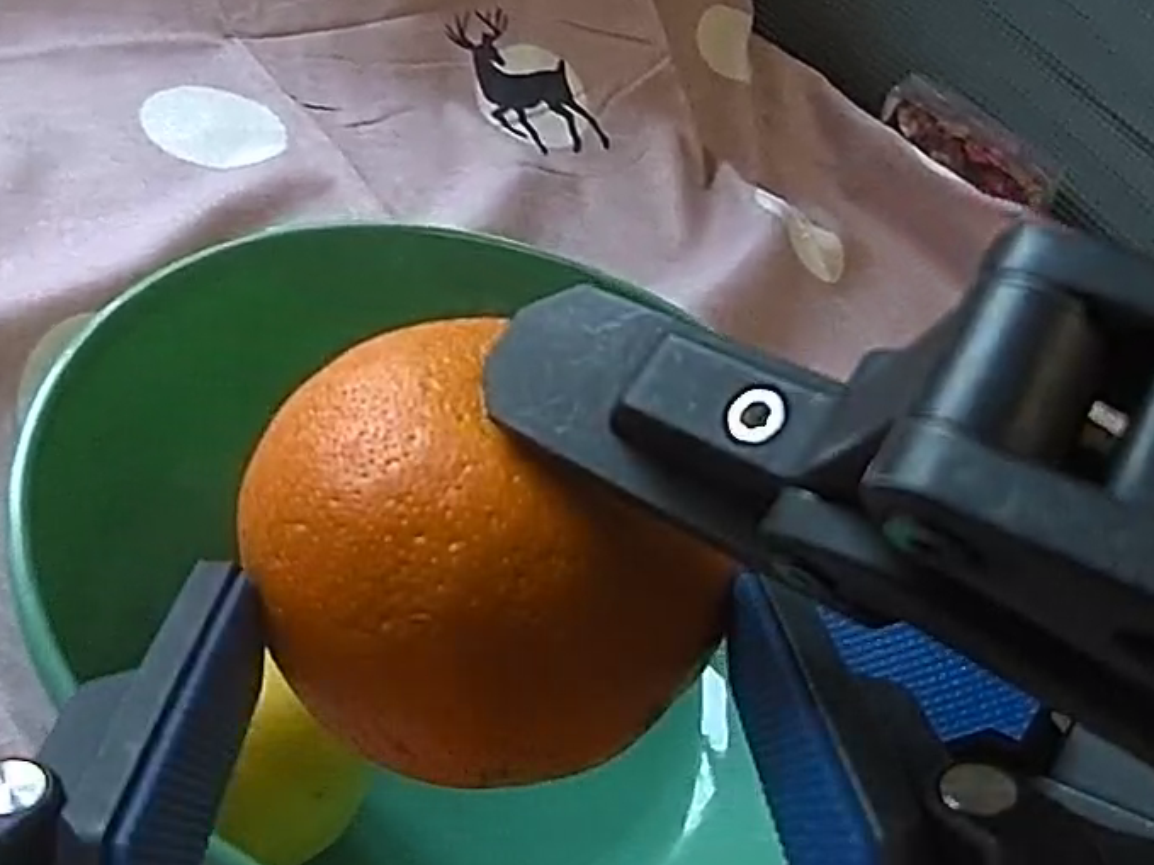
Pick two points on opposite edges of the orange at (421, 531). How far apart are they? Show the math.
Physical size ≈ 5.4 cm
Edges: (294, 392), (621, 749)
Size in the image = √((621 - 294)² + (749 - 392)²) = 484 px
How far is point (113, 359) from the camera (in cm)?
23.1
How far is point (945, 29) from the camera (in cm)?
65.6
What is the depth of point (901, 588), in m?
0.067
